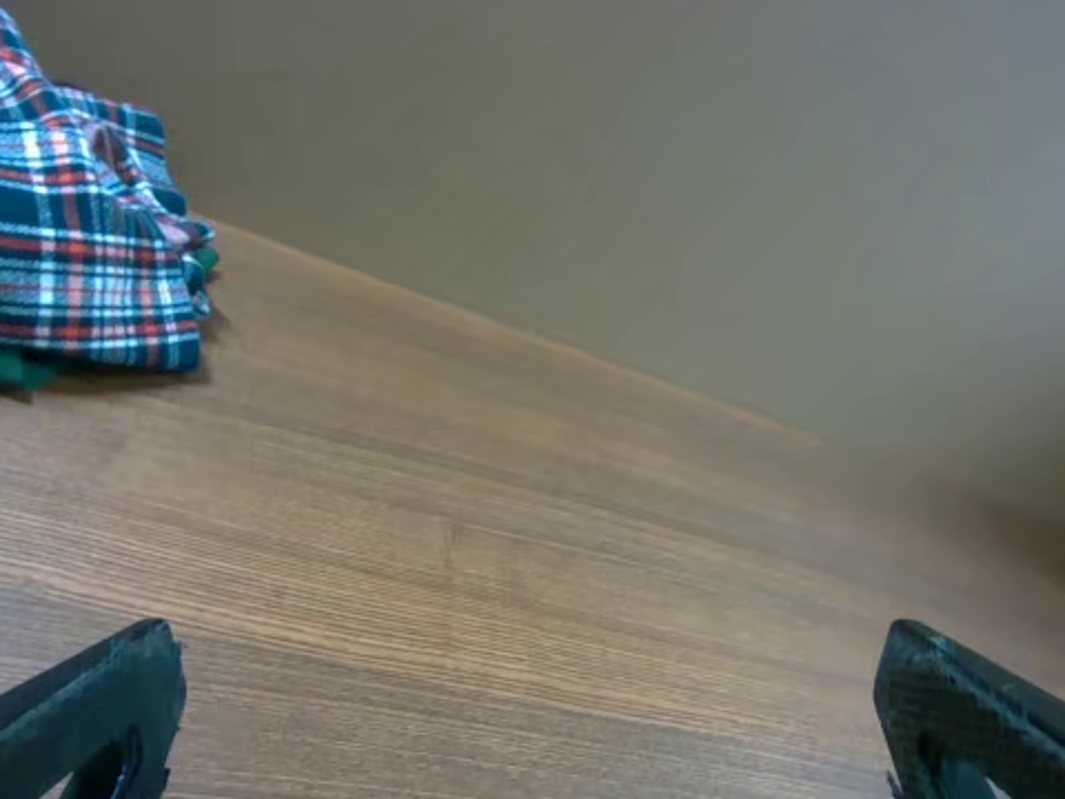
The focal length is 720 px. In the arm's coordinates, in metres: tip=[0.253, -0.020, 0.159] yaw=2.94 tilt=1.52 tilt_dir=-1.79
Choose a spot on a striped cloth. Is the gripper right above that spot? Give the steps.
Striped cloth: at (14, 236)
Spot straight below the gripper: below the image
Error right in the image ≈ -0.203 m
Error up in the image ≈ 0.240 m
Image right, in the arm's axes = (cos(yaw), sin(yaw)) = (cos(2.94), sin(2.94)) = (-0.980, 0.200)
Image up, in the arm's axes = (-sin(yaw), cos(yaw)) = (-0.200, -0.980)
Move = error right × image right + error up × image up = -0.203 × (-0.980, 0.200) + 0.240 × (-0.200, -0.980) = (0.151, -0.276) m
Target = tip + move = (0.253, -0.020) + (0.151, -0.276) = (0.404, -0.296) m
Distance to move = √(0.151² + (-0.276)²) = 0.315 m
Lined up (within 0.02 m)? 0.315 ≥ 0.02, so no
